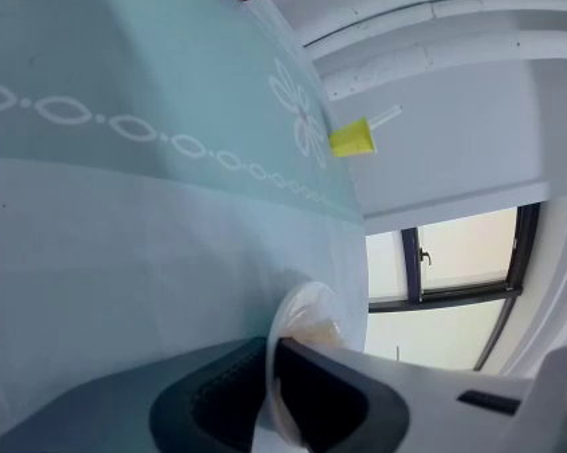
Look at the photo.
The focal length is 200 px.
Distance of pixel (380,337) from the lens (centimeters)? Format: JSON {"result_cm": 181.8}
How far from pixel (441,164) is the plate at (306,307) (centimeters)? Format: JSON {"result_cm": 87.9}
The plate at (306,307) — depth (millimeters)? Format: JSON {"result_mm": 133}
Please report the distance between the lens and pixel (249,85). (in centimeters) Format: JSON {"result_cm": 15.0}
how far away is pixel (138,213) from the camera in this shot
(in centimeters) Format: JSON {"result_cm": 6.2}
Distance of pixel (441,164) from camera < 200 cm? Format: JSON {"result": true}
